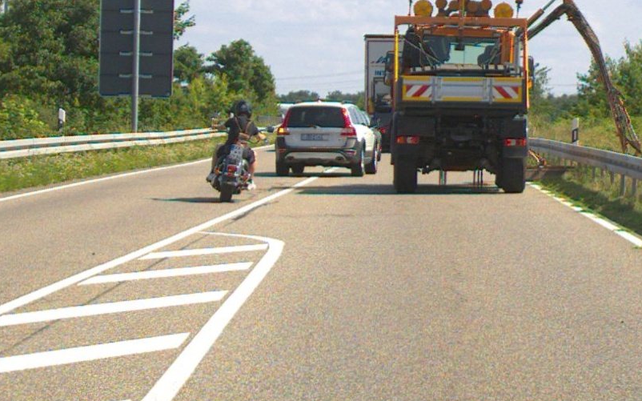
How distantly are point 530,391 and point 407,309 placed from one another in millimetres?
5469

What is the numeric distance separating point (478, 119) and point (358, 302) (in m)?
26.1

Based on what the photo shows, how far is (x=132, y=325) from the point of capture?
18.2m

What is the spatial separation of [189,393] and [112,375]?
93cm

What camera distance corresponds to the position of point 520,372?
50.1ft

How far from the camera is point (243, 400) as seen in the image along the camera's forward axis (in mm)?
13736

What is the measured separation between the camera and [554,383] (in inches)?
577

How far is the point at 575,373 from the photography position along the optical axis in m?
15.3

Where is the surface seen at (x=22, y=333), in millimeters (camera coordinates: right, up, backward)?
(-1912, -842, -17574)

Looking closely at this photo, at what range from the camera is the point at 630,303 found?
20.3m

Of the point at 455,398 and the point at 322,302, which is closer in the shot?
the point at 455,398

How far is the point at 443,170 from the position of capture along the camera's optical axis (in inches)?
1798

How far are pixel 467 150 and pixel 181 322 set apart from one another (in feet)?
91.4

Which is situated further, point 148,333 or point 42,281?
point 42,281

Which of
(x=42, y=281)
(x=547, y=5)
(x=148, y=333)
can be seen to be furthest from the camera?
(x=547, y=5)

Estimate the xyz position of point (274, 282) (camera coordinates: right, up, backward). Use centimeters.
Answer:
(-38, -66, -2230)

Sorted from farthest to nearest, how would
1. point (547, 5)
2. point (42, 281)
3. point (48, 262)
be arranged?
point (547, 5) > point (48, 262) > point (42, 281)

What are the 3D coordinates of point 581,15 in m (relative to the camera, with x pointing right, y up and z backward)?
(4.89, 3.45, -51.43)

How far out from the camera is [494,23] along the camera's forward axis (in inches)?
1903

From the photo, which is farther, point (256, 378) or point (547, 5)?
point (547, 5)

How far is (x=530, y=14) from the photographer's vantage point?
47.7 m

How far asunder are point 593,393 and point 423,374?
123cm

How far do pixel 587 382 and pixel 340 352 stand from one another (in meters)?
2.02
